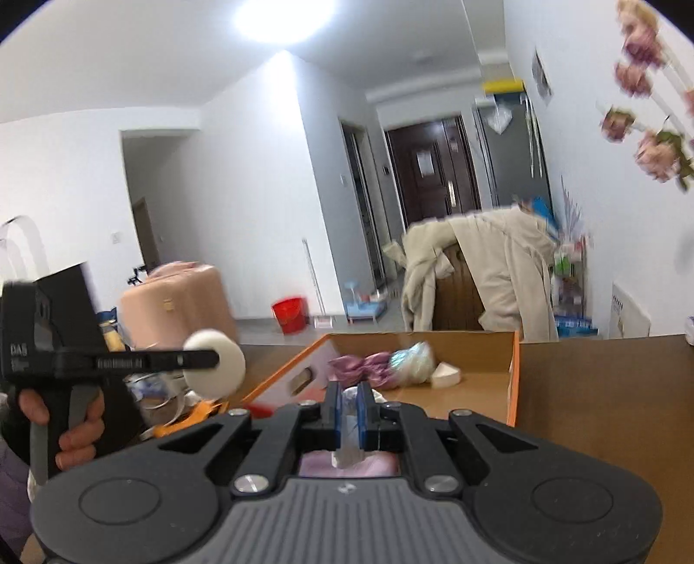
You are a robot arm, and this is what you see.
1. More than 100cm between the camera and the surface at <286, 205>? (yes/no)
Yes
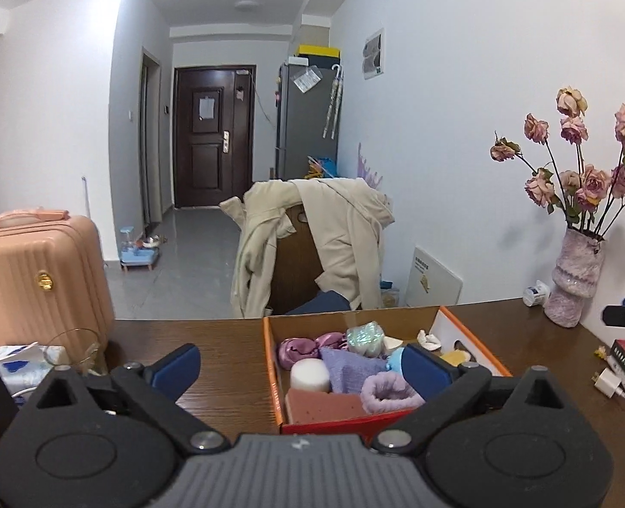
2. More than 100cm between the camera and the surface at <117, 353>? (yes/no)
No
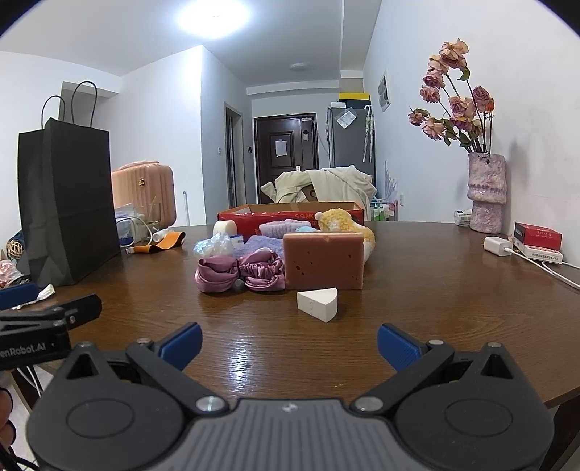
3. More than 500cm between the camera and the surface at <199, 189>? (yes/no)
No
